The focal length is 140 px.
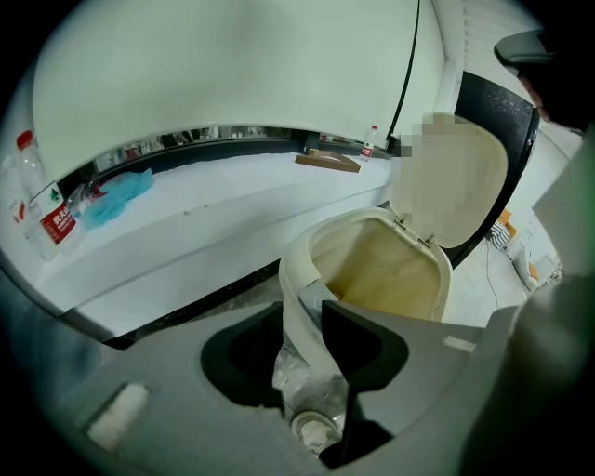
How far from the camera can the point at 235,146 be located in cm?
42.5

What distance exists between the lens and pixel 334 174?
1.472ft

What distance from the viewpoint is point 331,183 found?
428mm

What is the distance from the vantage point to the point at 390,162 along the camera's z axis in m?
1.15

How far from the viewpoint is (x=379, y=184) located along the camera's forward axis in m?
0.73

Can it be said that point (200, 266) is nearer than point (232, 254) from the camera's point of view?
Yes

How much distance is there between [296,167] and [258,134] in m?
0.26

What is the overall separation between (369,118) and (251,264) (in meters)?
0.98

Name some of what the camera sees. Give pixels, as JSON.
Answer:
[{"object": "raised lid", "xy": [456, 186]}]

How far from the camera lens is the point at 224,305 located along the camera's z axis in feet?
1.48

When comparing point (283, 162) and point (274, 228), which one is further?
point (283, 162)

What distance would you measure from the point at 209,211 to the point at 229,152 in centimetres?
32.6

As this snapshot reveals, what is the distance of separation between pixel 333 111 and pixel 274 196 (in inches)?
20.04

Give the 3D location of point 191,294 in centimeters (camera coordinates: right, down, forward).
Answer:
(-30.8, 16.4, 32.3)

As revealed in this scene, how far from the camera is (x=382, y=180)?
0.72 meters

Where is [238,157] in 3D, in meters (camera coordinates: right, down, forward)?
(-0.218, -0.282, 0.437)

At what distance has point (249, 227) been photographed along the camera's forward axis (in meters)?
0.33

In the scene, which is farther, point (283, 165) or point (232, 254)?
point (283, 165)
